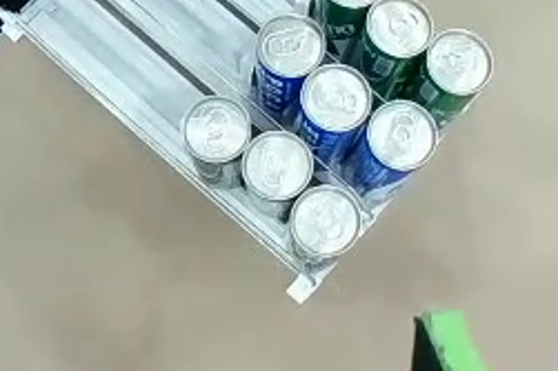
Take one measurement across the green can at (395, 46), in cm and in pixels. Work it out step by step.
Real span ≈ 4.5 cm
Edges: (366, 31), (419, 59)
Apparent span = √((419 - 366)² + (59 - 31)²) = 60 px
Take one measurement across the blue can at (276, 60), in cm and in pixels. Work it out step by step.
Real span ≈ 3.9 cm
Edges: (259, 51), (306, 77)
Apparent span = √((306 - 259)² + (77 - 51)²) = 54 px
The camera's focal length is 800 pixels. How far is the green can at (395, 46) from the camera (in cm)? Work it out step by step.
Depth = focal length · real span / apparent span = 800 · 4.5 / 60 = 60.0 cm
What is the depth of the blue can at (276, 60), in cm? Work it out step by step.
Depth = focal length · real span / apparent span = 800 · 3.9 / 54 = 57.8 cm
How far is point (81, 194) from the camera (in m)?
0.706
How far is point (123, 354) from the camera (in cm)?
66.1
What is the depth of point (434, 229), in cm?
67.9
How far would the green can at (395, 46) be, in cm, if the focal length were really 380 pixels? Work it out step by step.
Depth = focal length · real span / apparent span = 380 · 4.5 / 60 = 28.5 cm
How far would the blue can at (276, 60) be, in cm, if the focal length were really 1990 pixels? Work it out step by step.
Depth = focal length · real span / apparent span = 1990 · 3.9 / 54 = 143.7 cm
